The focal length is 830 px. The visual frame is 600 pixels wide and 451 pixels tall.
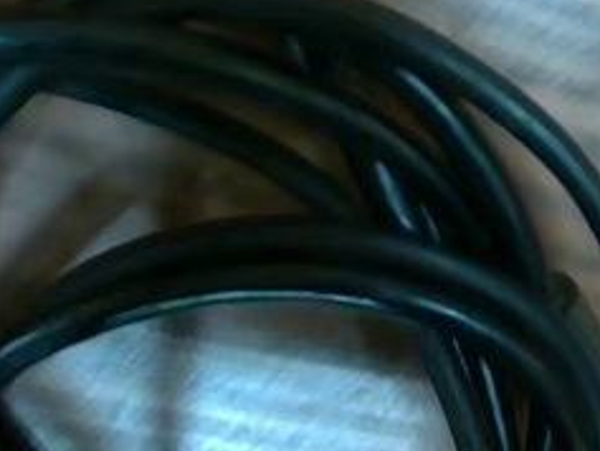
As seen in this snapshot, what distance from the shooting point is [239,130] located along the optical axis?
3.79 inches

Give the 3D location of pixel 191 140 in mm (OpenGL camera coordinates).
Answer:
(-11, 9, -98)

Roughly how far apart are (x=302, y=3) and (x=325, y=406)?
0.051 metres

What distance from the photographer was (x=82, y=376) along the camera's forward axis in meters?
0.110

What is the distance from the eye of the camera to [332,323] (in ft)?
0.348

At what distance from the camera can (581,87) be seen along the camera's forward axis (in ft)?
0.313

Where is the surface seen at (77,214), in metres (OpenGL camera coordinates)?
(-0.024, 0.001, -0.103)

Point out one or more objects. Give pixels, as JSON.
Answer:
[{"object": "thin black flexible cables", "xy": [198, 57]}]

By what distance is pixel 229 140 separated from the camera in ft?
0.316

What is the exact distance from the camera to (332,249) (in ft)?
0.312

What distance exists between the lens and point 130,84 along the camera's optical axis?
0.312 ft

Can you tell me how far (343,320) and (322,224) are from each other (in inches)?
0.62

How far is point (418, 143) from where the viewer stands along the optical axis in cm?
9.5
